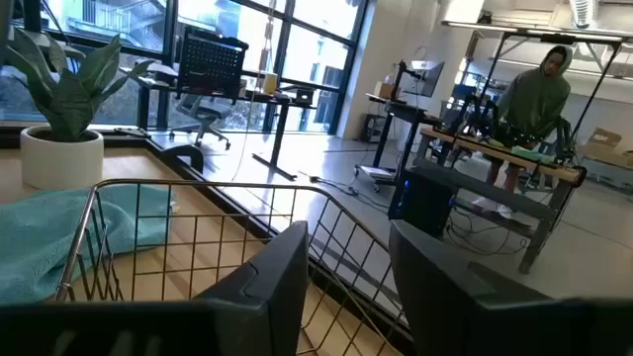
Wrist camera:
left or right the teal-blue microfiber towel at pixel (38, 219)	Left.
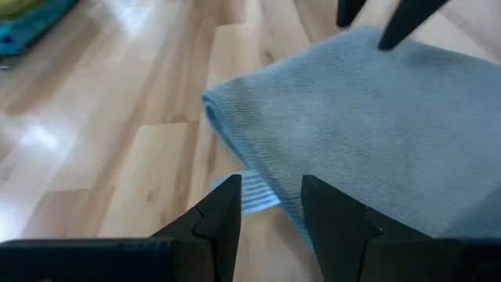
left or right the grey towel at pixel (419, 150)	Right.
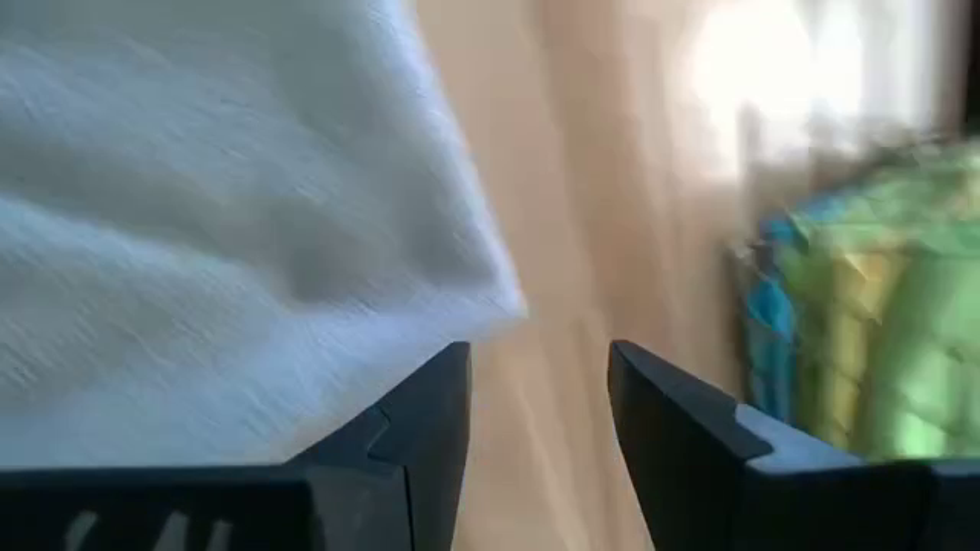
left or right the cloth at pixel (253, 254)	Left.
